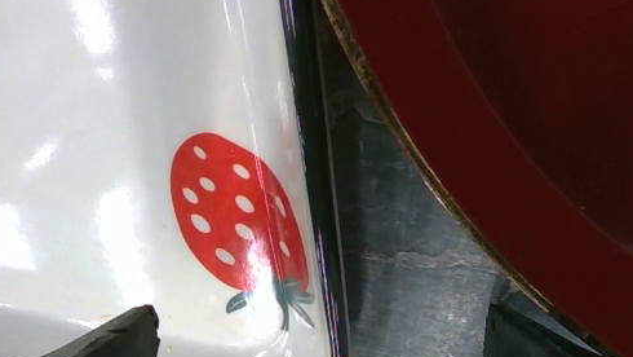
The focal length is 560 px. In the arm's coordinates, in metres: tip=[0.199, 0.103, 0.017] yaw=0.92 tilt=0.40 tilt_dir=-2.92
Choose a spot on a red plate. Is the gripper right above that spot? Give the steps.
Red plate: pixel (623, 83)
Going straight down, the gripper lands at: (321, 317)
Offset right in the image ≈ 0.057 m
Offset up in the image ≈ 0.066 m
Image right, in the arm's axes = (cos(yaw), sin(yaw)) = (cos(0.92), sin(0.92)) = (0.606, 0.796)
Image up, in the arm's axes = (-sin(yaw), cos(yaw)) = (-0.796, 0.606)
Move = offset right × image right + offset up × image up = 0.057 × (0.606, 0.796) + 0.066 × (-0.796, 0.606) = (-0.018, 0.085) m
Target = tip + move = (0.199, 0.103) + (-0.018, 0.085) = (0.181, 0.188) m
Distance to move = √((-0.018)² + 0.085²) = 0.087 m
Lined up (within 0.02 m)? 0.087 ≥ 0.02, so no
